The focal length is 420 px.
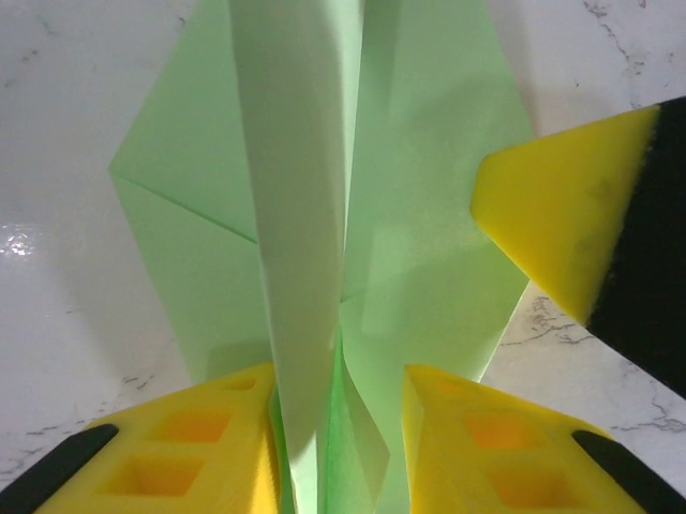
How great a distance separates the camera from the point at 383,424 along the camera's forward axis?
0.352 ft

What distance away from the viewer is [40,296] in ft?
0.291

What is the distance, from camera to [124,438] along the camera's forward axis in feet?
0.197

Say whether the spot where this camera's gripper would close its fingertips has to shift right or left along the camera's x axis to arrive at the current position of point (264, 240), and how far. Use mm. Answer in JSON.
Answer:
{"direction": "left", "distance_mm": 17}

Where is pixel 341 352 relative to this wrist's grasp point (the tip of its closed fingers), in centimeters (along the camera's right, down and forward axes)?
(-0.1, -0.6, 0.6)

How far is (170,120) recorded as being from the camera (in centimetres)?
8.9

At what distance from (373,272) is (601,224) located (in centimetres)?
5.0

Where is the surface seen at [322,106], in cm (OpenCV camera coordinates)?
(-0.4, -3.2, 8.9)

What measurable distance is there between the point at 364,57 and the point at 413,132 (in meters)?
0.020

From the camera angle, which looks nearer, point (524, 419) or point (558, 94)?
point (524, 419)

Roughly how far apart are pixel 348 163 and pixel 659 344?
0.067 metres

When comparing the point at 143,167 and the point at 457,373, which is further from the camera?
the point at 457,373

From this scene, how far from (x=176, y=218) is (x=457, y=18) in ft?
0.263

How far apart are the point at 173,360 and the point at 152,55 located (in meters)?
0.067

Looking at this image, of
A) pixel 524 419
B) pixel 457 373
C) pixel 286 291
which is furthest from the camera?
pixel 457 373

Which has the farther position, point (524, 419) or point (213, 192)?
point (213, 192)

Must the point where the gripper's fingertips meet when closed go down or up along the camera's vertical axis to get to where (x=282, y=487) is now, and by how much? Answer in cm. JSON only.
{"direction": "down", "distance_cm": 1.9}

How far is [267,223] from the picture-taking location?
0.089 m

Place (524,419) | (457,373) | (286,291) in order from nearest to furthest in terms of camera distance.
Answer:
(524,419)
(286,291)
(457,373)

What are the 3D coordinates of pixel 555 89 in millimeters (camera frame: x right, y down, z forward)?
(55, -43, 108)

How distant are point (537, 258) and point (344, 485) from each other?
0.069m

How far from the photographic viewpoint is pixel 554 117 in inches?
4.27

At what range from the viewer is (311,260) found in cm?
9.1

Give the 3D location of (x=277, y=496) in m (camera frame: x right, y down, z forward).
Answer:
(-0.013, 0.050, 0.086)

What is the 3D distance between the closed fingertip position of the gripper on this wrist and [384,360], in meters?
0.014

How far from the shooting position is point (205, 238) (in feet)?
0.303

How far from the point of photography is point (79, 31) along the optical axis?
8.5 cm
